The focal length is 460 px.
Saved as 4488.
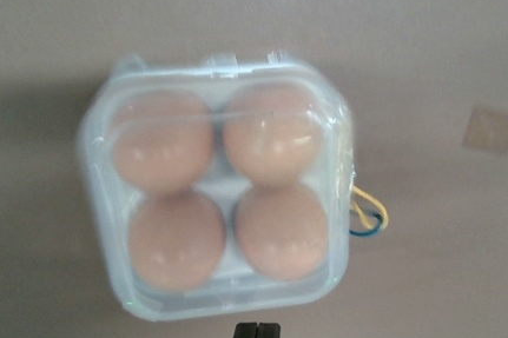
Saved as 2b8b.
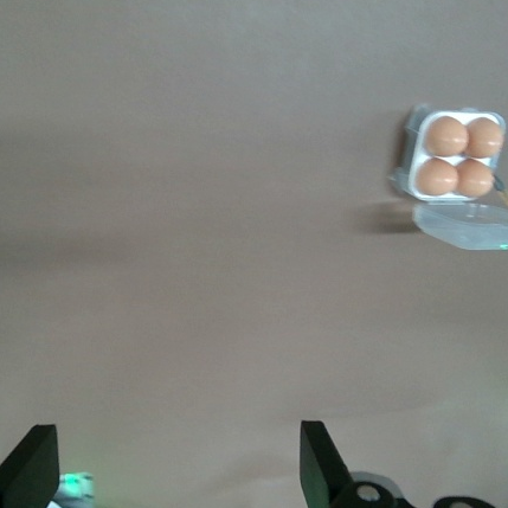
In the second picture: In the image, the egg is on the right.
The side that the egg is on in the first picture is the left.
